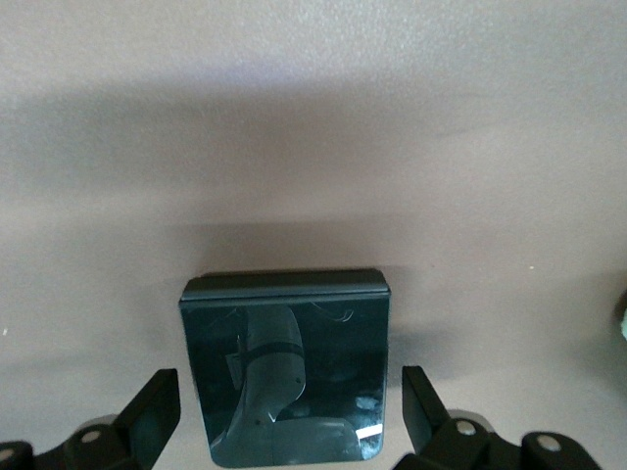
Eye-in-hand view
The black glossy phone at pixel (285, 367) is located 31mm from the end effector's fingertips.
